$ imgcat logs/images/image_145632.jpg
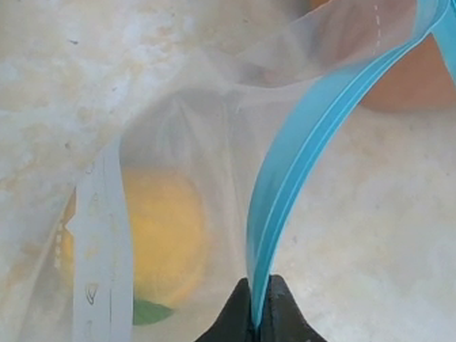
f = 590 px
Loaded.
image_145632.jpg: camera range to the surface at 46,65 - 37 centimetres
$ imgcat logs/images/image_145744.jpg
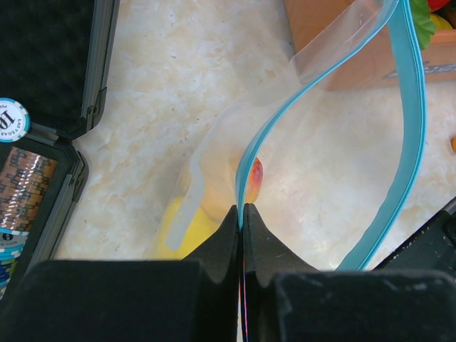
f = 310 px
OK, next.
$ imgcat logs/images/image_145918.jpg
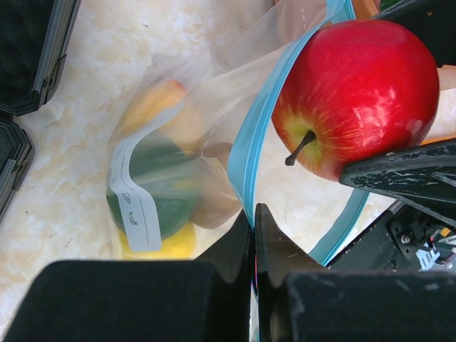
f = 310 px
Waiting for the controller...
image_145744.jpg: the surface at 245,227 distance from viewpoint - 11 centimetres
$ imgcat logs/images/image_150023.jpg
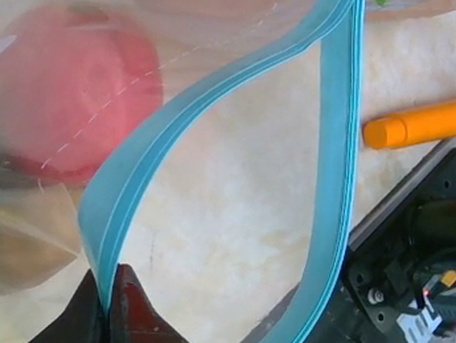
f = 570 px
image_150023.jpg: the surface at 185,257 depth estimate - 41 centimetres
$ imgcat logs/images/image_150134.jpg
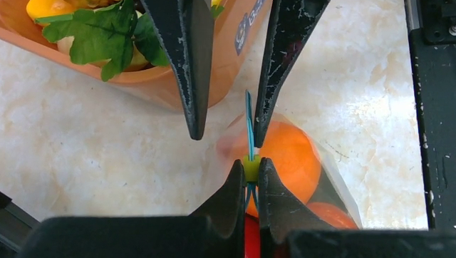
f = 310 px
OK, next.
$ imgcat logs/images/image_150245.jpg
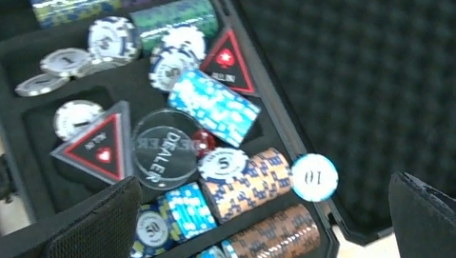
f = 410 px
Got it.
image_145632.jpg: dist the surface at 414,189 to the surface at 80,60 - 23 centimetres
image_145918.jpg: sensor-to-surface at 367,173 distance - 12 centimetres
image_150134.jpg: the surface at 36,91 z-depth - 46 centimetres
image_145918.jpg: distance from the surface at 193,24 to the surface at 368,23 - 27 centimetres
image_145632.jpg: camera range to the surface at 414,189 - 39 centimetres
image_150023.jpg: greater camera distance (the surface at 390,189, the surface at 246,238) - The surface at 390,189
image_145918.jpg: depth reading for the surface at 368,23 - 13 centimetres
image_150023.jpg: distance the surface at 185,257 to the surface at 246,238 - 6 centimetres
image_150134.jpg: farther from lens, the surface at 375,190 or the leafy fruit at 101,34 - The surface at 375,190
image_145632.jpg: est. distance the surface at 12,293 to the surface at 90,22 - 17 centimetres
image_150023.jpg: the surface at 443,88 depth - 60 centimetres
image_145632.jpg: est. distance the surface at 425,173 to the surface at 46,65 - 25 centimetres
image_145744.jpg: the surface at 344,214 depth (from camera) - 39 centimetres
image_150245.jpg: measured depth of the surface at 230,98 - 33 centimetres
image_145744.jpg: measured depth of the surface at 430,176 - 41 centimetres
